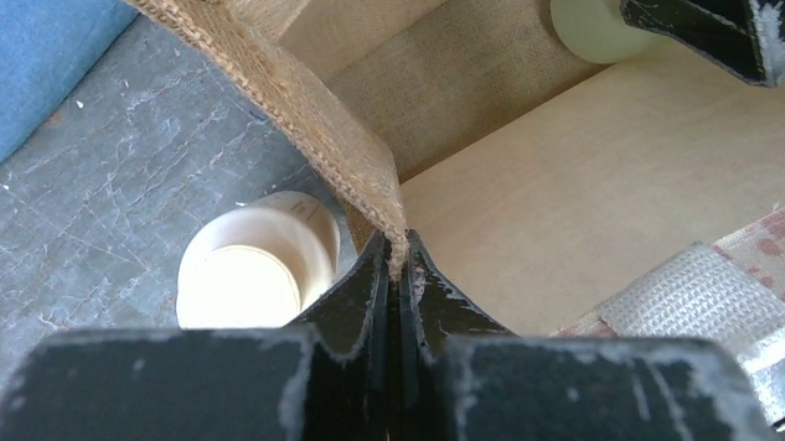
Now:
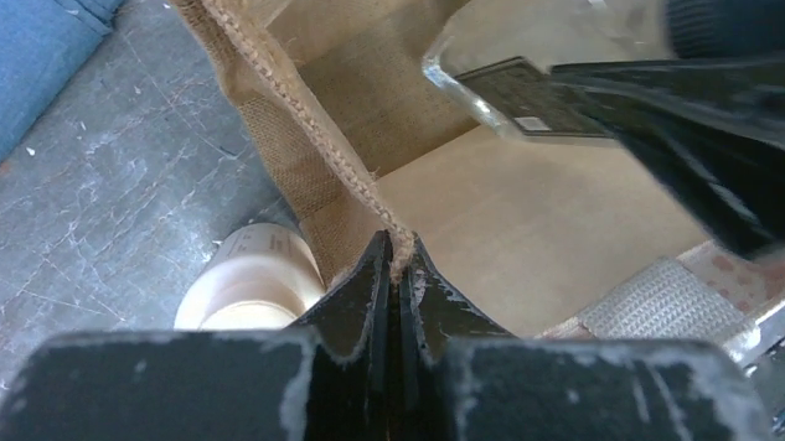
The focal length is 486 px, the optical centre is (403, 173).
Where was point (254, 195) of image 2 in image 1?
[279, 160]
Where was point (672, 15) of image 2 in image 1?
moved
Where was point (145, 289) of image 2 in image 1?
[170, 242]
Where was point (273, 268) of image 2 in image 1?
[267, 218]
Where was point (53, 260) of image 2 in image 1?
[92, 207]
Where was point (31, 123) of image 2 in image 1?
[80, 77]
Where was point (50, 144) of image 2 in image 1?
[96, 98]
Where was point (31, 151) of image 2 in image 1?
[80, 104]
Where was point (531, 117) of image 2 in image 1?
moved
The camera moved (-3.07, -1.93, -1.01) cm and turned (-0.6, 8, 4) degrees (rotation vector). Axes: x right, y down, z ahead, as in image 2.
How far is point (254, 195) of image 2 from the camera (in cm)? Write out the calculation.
In image 1: (279, 160)
Lens distortion: small
Corrected for the turn = (279, 160) rotated by (0.6, -8, -4) degrees = (203, 166)
Shift in x = 203 - 254 = -51 px
Pixels from centre = 203 - 403 = -200 px
Depth = (focal length · move right - pixels from centre · move ahead) / shift = (486 · (-3.07) - (-200) · (-1.01)) / (-51) = (-1492.02 - 202) / (-51) = -1694.02 / (-51) = 33.2 cm
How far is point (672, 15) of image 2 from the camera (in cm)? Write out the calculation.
In image 1: it moved, so can't triangulate
Estimated depth ≈ 12.1 cm
